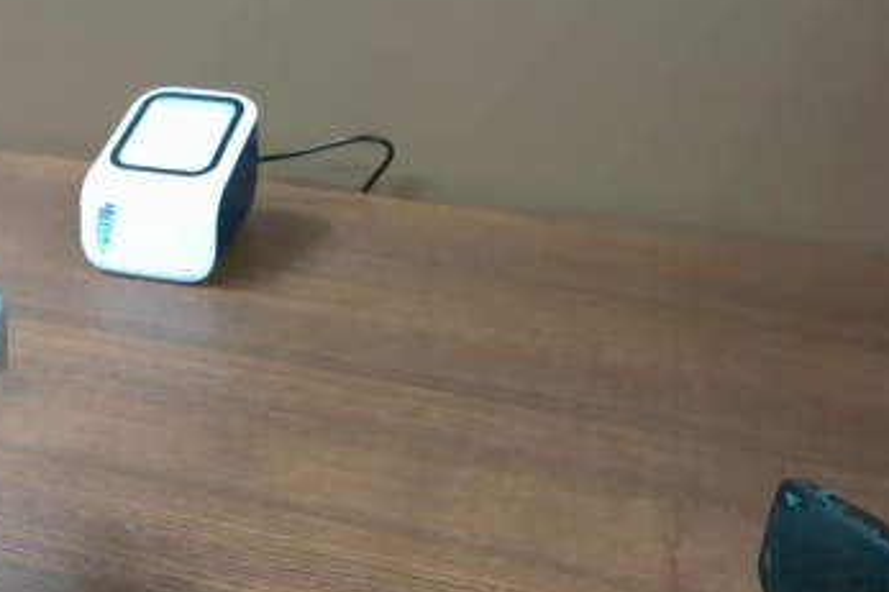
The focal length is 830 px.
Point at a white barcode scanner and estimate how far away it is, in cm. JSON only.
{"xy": [170, 188], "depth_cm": 50.7}
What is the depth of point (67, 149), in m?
0.715
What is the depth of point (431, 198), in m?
0.662
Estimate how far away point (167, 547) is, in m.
0.331
